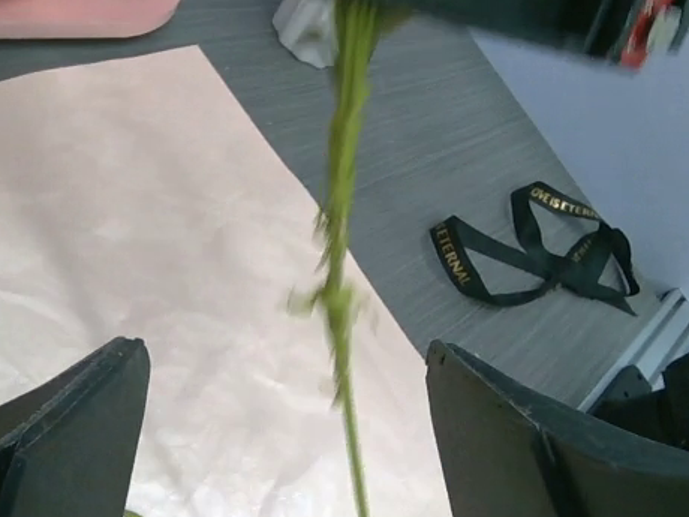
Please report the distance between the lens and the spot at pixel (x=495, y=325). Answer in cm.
56.7 cm
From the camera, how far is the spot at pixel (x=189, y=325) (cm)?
38.9 cm
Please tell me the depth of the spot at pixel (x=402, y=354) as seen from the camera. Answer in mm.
485 mm
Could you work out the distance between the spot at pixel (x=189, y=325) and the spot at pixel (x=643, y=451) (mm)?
343 mm
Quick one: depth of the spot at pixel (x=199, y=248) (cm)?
42.2 cm
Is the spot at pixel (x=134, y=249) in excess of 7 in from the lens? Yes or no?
yes
